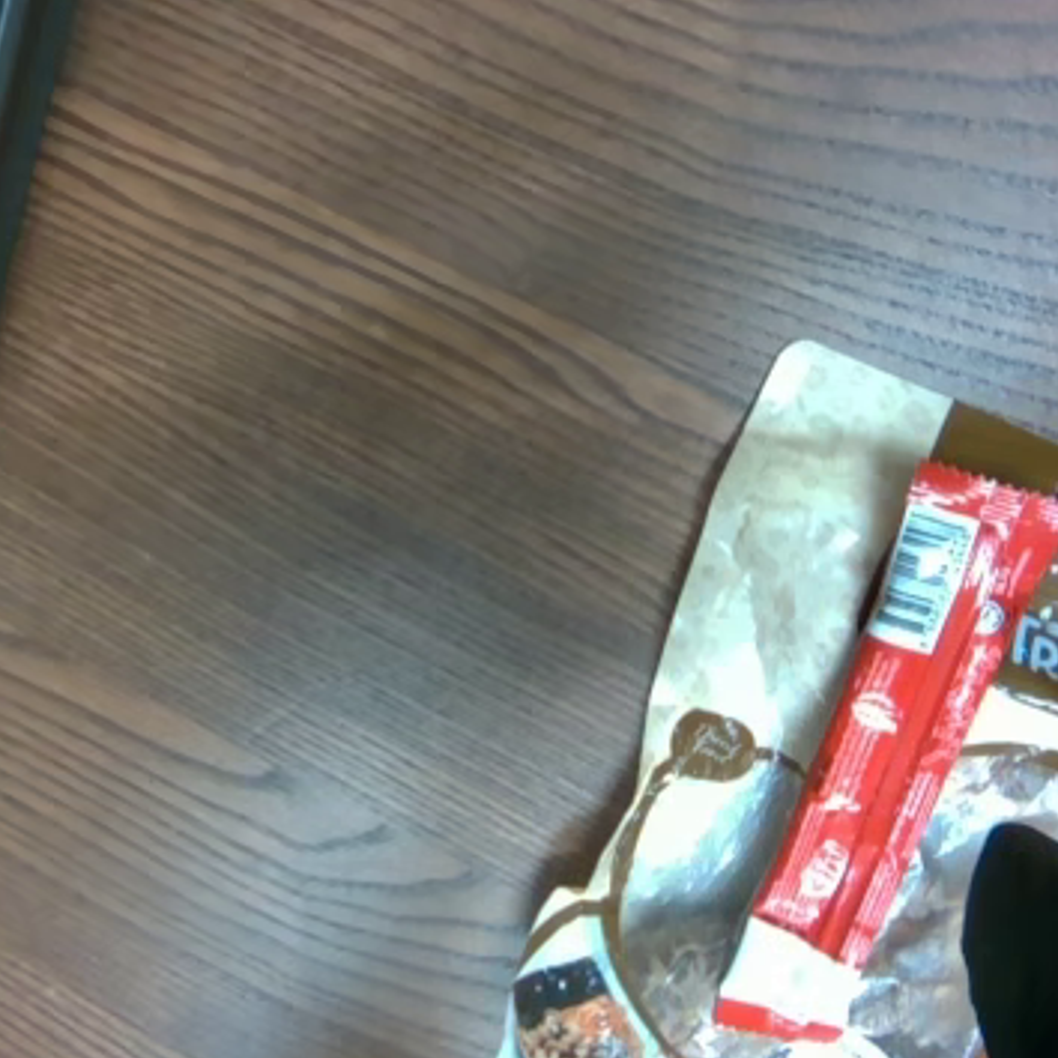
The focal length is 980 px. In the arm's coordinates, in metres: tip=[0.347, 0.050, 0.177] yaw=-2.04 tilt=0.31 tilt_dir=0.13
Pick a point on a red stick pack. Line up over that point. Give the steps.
Red stick pack: at (984, 530)
Spot straight below the gripper: (556, 531)
Gap right in the image ~ 0.097 m
Gap up in the image ~ 0.012 m
Image right, in the arm's axes = (cos(yaw), sin(yaw)) = (cos(-2.04), sin(-2.04)) = (-0.452, -0.892)
Image up, in the arm's axes = (-sin(yaw), cos(yaw)) = (0.892, -0.452)
Move = gap right * image right + gap up * image up = 0.097 * (-0.452, -0.892) + 0.012 * (0.892, -0.452) = (-0.033, -0.092) m
New position = tip + move = (0.347, 0.050) + (-0.033, -0.092) = (0.314, -0.042) m
Distance to move = sqrt((-0.033)**2 + (-0.092)**2) = 0.098 m
Lined up to begin with (within 0.02 m)? 0.098 >= 0.02, so no
